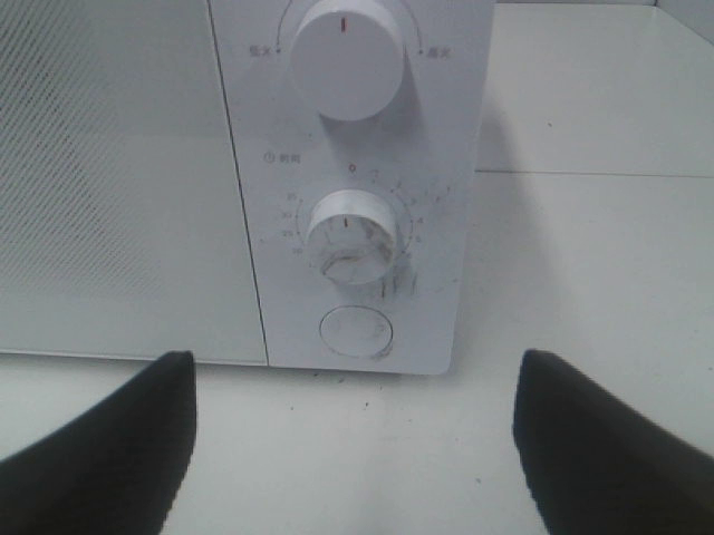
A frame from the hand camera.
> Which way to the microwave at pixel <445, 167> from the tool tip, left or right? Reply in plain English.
To reach the microwave at pixel <445, 167>, the hand has to go right.
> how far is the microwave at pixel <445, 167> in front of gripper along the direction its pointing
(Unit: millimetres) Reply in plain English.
For the fingertips to be even with the microwave at pixel <445, 167>, the arm must advance 110 millimetres.
